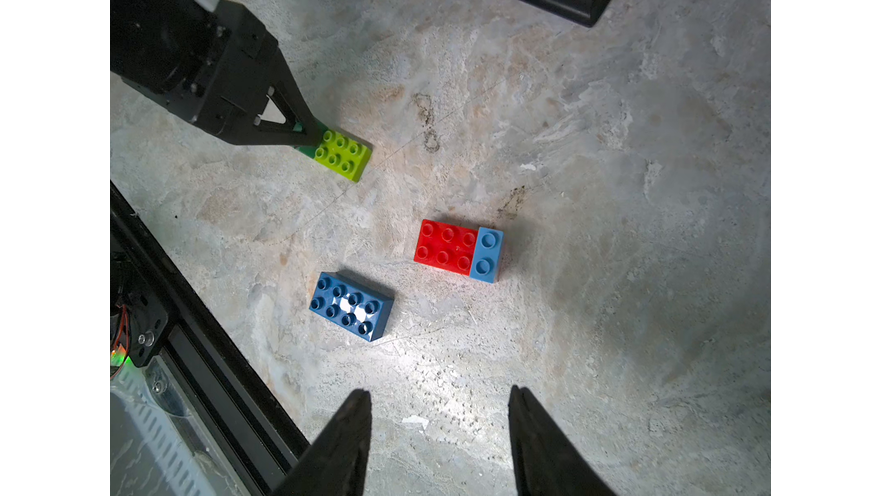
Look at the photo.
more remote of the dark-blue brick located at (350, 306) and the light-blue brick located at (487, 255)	the dark-blue brick
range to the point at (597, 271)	19.3 cm
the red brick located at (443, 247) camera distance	20.2 cm
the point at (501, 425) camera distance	20.1 cm
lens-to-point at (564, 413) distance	19.2 cm
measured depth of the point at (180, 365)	28.7 cm
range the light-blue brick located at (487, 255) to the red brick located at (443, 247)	3.8 cm
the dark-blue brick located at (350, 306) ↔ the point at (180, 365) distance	22.7 cm
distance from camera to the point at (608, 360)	18.8 cm
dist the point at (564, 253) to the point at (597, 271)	2.3 cm
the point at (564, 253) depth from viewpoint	19.9 cm
